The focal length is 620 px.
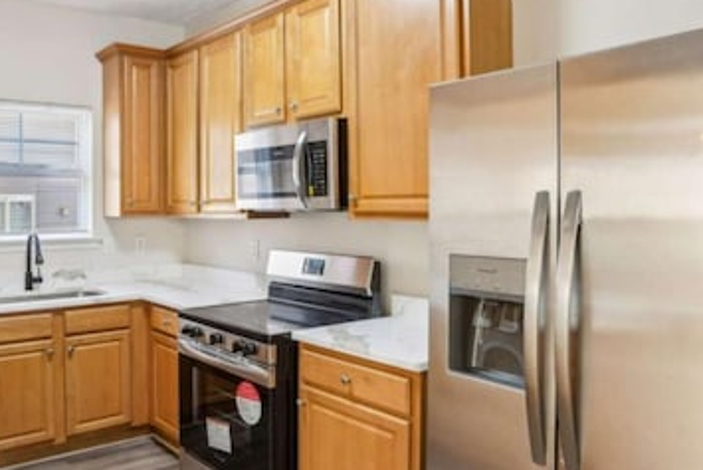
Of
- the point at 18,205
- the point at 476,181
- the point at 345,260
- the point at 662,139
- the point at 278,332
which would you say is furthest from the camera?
the point at 18,205

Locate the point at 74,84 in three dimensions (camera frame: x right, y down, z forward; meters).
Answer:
(-1.87, -1.02, 3.88)

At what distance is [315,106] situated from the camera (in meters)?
2.91

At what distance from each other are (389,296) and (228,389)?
34.5 inches

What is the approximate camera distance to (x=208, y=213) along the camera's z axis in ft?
12.1

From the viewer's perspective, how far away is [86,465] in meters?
3.28

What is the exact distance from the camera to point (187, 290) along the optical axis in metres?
3.82

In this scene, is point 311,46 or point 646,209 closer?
point 646,209

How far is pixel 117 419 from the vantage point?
352 cm

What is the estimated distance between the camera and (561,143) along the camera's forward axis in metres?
1.73

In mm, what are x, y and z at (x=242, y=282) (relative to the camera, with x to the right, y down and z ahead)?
(-711, 305, 3902)

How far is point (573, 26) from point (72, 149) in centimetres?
312

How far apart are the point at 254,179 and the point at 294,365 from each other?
3.54ft

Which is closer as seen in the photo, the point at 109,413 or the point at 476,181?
the point at 476,181

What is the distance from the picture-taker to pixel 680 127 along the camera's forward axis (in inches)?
60.4

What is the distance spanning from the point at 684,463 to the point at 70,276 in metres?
3.48

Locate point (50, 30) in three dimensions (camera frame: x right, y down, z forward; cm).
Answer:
(-198, -135, 376)

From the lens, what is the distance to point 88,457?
11.1ft

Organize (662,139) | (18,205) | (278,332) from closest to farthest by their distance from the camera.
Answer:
(662,139)
(278,332)
(18,205)

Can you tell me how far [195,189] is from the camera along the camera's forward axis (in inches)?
149

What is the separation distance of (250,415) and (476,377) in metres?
1.12

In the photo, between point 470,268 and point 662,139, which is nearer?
point 662,139

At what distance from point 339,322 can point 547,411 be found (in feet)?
4.18
